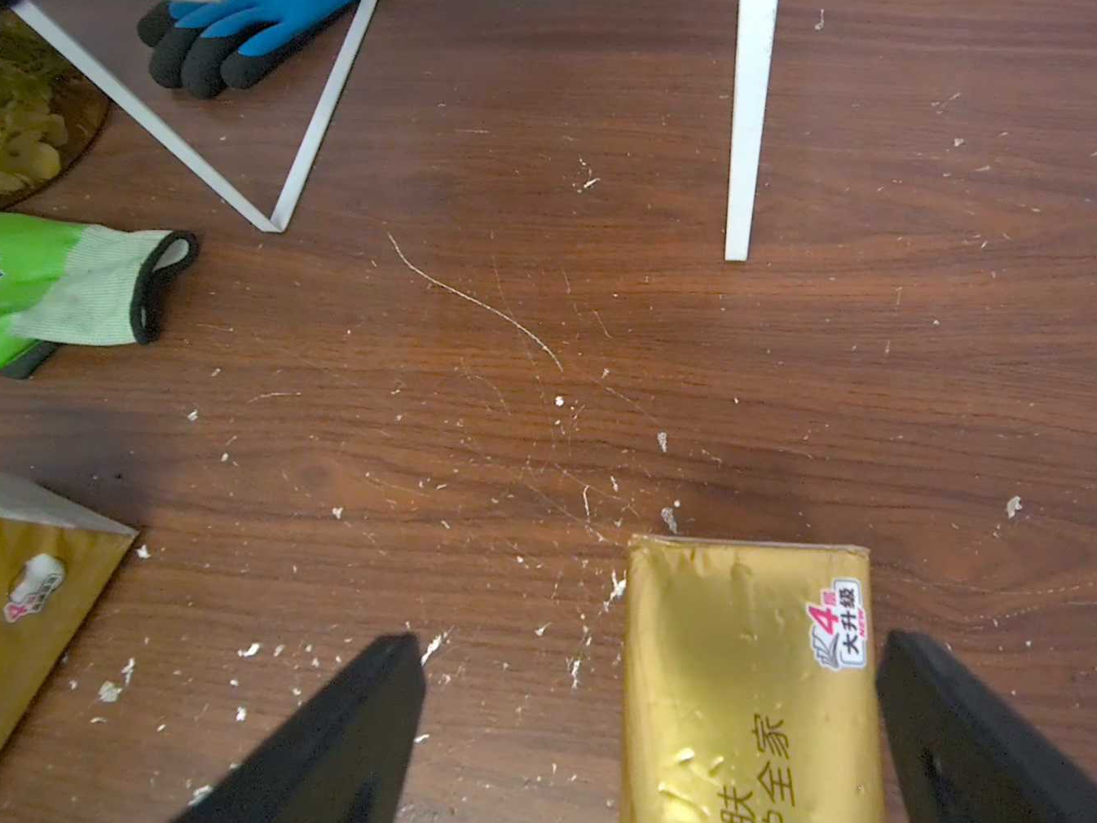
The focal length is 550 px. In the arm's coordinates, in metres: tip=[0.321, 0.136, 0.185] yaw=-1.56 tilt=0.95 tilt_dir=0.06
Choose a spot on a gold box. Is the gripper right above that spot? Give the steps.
Gold box: at (752, 708)
Where the gripper would land: (662, 669)
Gap right in the picture ≈ 0.027 m
Gap up in the picture ≈ -0.009 m
Picture right, in the arm's axes = (cos(yaw), sin(yaw)) = (cos(-1.56), sin(-1.56)) = (0.011, -1.000)
Picture up, in the arm's axes = (-sin(yaw), cos(yaw)) = (1.000, 0.011)
Move = gap right × picture right + gap up × picture up = 0.027 × (0.011, -1.000) + (-0.009) × (1.000, 0.011) = (-0.009, -0.027) m
Target = tip + move = (0.321, 0.136) + (-0.009, -0.027) = (0.312, 0.109) m
Length of the move = √((-0.009)² + (-0.027)²) = 0.028 m
Lined up (within 0.02 m)? 0.028 ≥ 0.02, so no
